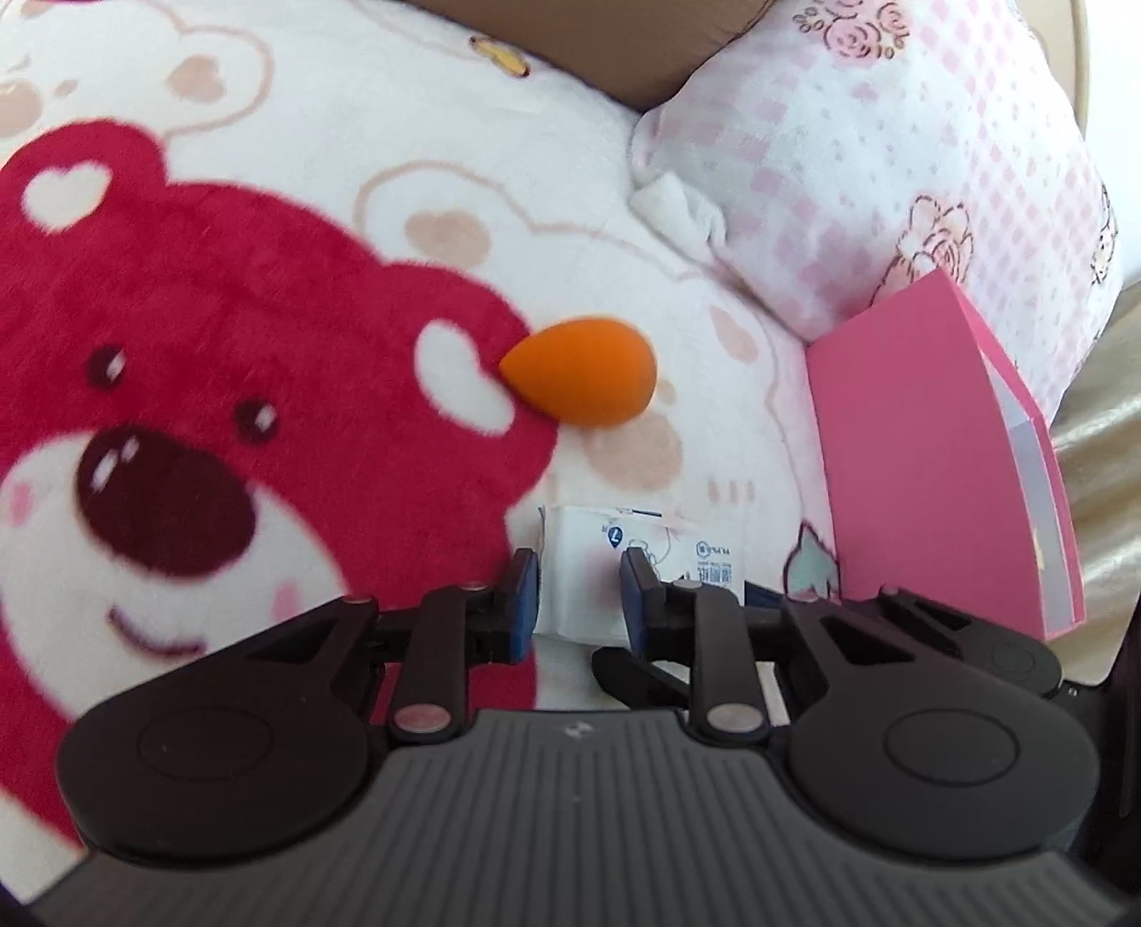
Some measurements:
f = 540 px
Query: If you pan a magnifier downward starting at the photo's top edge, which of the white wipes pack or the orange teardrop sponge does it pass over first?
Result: The orange teardrop sponge.
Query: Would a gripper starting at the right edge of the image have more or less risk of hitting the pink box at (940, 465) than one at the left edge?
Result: More.
